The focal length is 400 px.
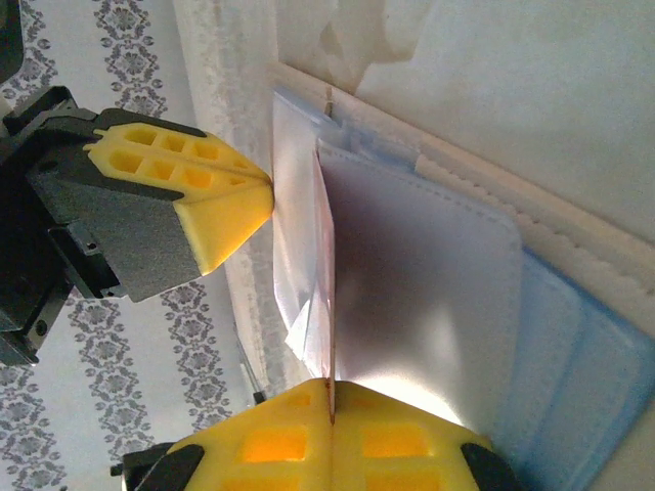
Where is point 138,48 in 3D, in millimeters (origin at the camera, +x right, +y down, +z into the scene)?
(-277, -295, 584)

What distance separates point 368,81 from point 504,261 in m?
0.053

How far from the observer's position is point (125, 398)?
65.6 centimetres

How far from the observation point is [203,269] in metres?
0.150

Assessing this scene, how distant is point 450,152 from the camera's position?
0.228 feet

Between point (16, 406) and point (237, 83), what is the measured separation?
653mm

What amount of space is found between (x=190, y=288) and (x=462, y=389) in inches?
25.08

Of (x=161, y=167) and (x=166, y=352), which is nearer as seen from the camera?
(x=161, y=167)

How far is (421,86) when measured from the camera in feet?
0.242

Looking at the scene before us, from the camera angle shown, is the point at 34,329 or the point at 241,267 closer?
the point at 34,329

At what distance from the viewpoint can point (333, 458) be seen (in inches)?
2.39

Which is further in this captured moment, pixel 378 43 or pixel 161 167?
pixel 161 167

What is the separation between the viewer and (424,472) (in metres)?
0.058

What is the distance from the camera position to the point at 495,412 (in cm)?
6.9

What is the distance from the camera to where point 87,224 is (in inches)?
5.27

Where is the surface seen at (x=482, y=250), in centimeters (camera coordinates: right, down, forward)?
(2.5, 0.0, 6.5)

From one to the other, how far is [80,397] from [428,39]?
748mm

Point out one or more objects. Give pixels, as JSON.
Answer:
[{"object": "red card", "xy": [328, 266]}]
